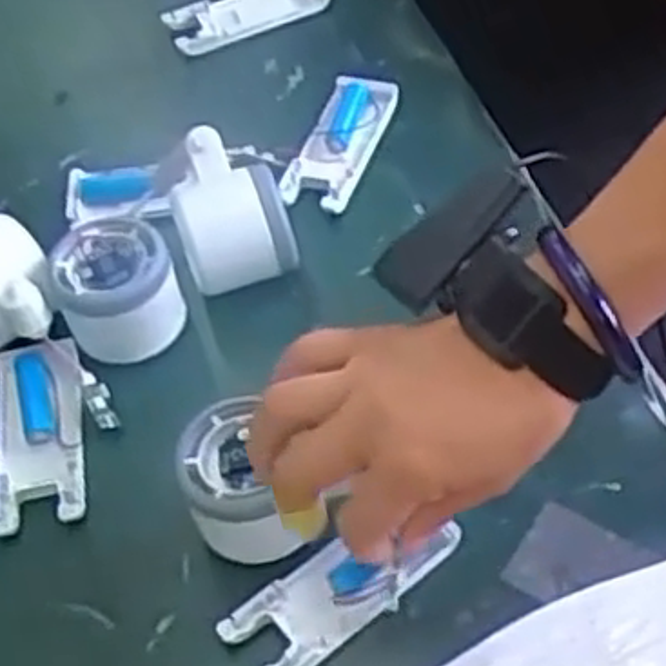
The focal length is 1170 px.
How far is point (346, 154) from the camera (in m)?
0.67
